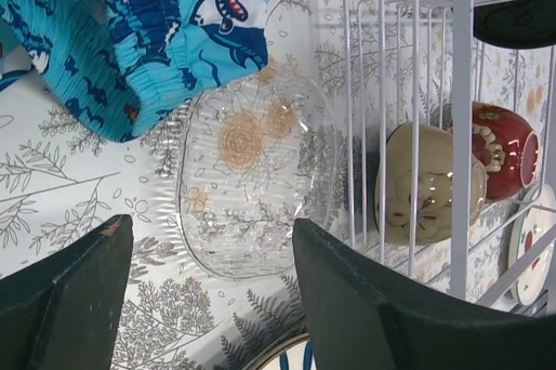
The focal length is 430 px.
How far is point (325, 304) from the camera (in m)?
0.106
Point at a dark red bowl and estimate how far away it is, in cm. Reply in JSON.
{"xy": [503, 139], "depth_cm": 41.0}
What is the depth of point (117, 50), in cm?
18.3
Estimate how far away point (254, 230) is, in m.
0.308
